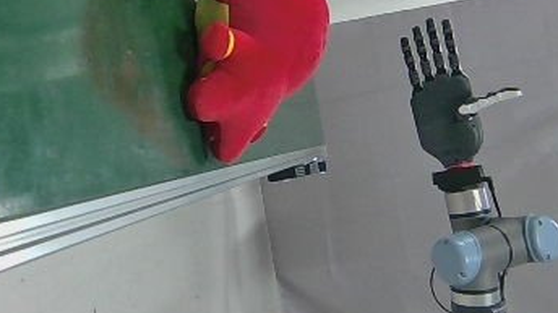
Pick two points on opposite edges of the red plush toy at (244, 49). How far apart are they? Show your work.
True size ≈ 11.2 cm
Edge pixels: (196, 8), (294, 91)
Apparent size = √((294 - 196)² + (91 - 8)²) = 128 px
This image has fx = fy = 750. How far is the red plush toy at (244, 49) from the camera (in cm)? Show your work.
Distance = focal length × true size / apparent size = 750 × 11.2 / 128 = 65.6 cm
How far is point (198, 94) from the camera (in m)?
0.579
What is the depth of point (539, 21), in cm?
161.8
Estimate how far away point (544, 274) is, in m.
1.581
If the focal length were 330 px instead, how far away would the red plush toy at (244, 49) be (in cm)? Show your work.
Distance = focal length × true size / apparent size = 330 × 11.2 / 128 = 28.9 cm
